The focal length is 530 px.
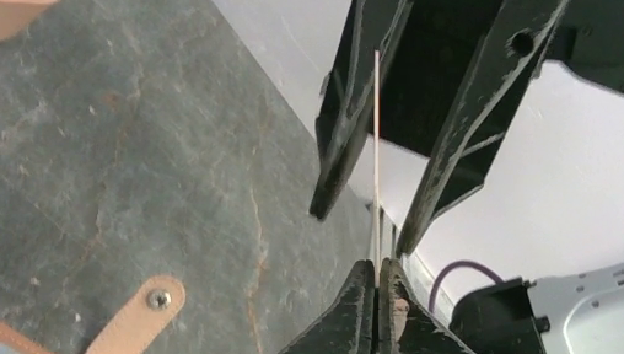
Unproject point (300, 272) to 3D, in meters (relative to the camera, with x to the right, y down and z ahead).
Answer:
(-0.009, 0.078, 0.437)

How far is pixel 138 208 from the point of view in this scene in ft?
1.059

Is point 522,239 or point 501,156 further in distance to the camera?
point 522,239

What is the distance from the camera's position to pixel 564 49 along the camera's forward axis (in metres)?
0.252

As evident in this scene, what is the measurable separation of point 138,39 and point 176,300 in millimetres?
232

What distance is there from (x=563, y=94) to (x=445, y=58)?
457mm

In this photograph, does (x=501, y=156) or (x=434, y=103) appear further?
(x=501, y=156)

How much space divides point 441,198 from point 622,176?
0.560 m

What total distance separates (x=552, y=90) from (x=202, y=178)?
16.69 inches

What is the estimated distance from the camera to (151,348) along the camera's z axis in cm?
27.7

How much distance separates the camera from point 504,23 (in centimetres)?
17.4

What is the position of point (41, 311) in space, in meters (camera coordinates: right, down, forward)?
(-0.115, 0.058, 0.241)

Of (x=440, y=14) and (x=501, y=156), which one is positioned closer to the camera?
(x=440, y=14)

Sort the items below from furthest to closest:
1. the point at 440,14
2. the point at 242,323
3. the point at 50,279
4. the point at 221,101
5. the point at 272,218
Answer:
the point at 221,101
the point at 272,218
the point at 242,323
the point at 50,279
the point at 440,14

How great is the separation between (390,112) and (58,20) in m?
0.237

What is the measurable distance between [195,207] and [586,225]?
20.72 inches

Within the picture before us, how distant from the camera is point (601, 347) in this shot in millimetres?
338

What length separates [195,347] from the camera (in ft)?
0.986

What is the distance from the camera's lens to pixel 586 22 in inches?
9.60

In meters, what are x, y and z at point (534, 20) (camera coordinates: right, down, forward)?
(0.075, -0.053, 0.173)

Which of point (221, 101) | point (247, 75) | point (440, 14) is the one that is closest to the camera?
point (440, 14)

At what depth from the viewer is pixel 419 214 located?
6.23 inches

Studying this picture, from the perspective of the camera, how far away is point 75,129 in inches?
12.41
